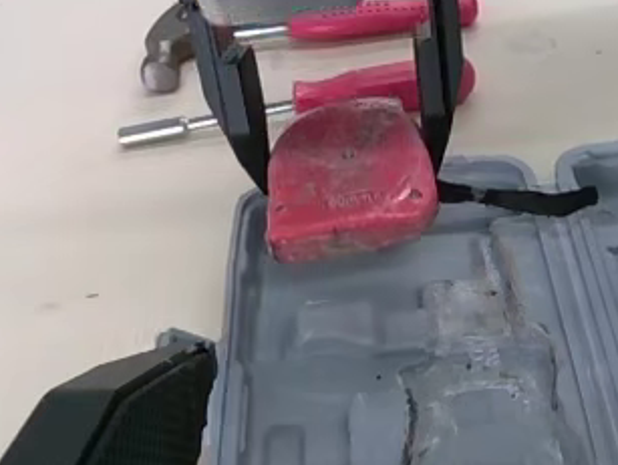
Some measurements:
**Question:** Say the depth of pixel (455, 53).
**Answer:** Pixel (455, 53) sits about 265 mm away.

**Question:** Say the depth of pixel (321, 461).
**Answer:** Pixel (321, 461) sits about 240 mm away.

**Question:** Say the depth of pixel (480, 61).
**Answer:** Pixel (480, 61) sits about 389 mm away.

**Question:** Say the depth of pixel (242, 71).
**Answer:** Pixel (242, 71) sits about 279 mm away.

